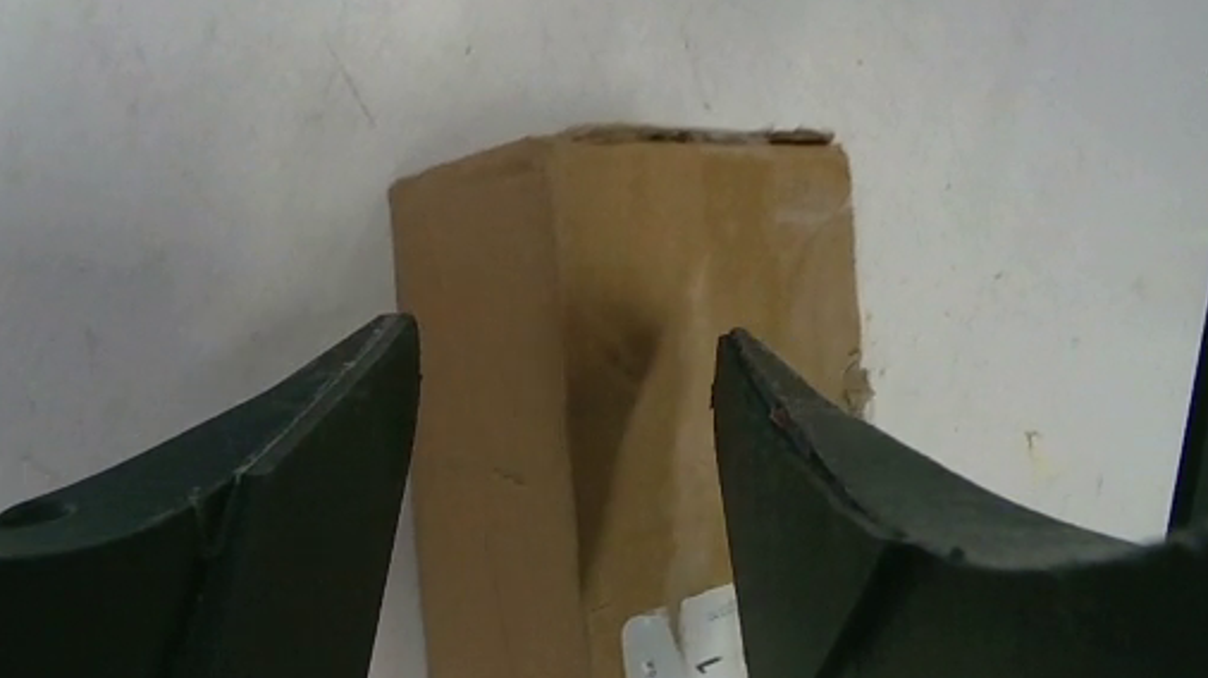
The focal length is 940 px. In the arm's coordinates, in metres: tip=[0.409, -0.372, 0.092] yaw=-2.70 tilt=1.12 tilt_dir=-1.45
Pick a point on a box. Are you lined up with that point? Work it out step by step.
Box: pixel (576, 268)
Spot straight below the gripper: (562, 345)
Error right in the image: about 0.001 m
Error up in the image: about 0.012 m
Image right, in the arm's axes = (cos(yaw), sin(yaw)) = (cos(-2.70), sin(-2.70)) = (-0.904, -0.427)
Image up, in the arm's axes = (-sin(yaw), cos(yaw)) = (0.427, -0.904)
Move = error right * image right + error up * image up = 0.001 * (-0.904, -0.427) + 0.012 * (0.427, -0.904) = (0.004, -0.011) m
Target = tip + move = (0.409, -0.372) + (0.004, -0.011) = (0.413, -0.383) m
Distance to move = sqrt(0.004^2 + (-0.011)^2) = 0.012 m
Lined up (within 0.02 m)? 0.012 < 0.02, so yes
